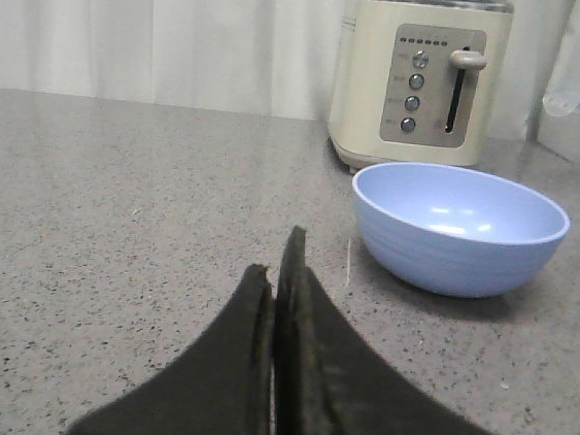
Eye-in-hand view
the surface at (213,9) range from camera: 0.69 m
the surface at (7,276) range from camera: 0.30 m
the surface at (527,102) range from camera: 0.73 m
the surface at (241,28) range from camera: 0.71 m
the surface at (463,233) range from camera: 0.38 m
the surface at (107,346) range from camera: 0.25 m
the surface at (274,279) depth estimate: 0.32 m
